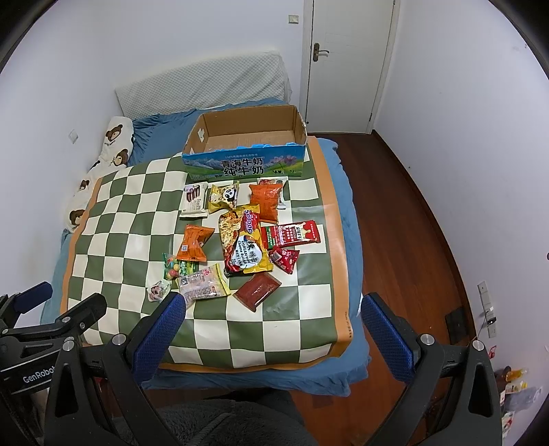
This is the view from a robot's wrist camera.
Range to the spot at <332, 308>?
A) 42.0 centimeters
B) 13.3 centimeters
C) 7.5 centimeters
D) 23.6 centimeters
A
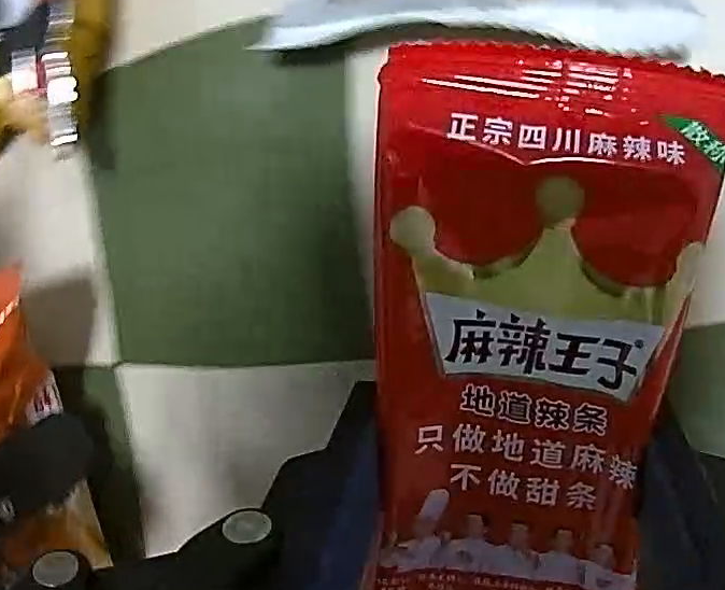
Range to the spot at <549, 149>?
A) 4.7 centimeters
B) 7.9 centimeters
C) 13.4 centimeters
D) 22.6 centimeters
B
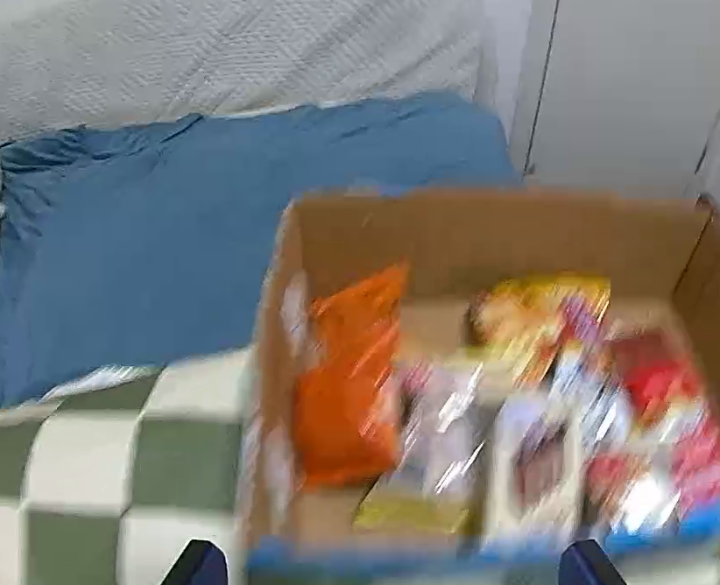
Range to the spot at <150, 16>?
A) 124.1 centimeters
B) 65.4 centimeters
A
